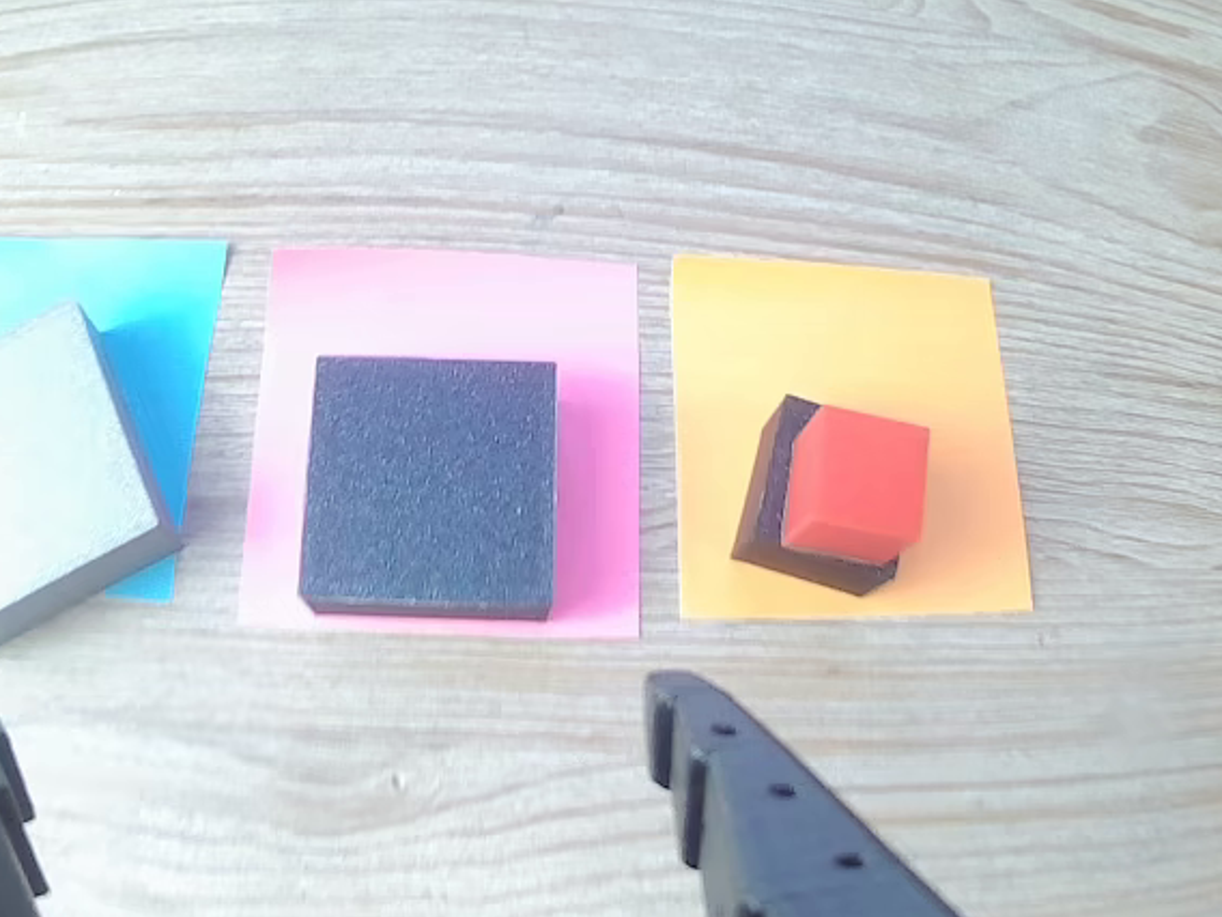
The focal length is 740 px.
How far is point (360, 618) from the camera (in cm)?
29.5
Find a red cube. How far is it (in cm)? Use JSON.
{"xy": [857, 489], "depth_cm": 26.6}
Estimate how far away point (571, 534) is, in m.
0.30
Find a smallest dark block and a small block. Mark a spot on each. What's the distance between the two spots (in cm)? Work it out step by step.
Smallest dark block: at (760, 547), depth ≈ 28.9 cm
Small block: at (474, 541), depth ≈ 27.1 cm
Offset across the image ≈ 10.9 cm
Depth offset = 28.9 - 27.1 = 1.8 cm
Total distance = sqrt(offset across the image^2 + depth offset^2) = sqrt(10.9^2 + 1.8^2) = 11.0 cm
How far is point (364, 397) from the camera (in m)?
0.28
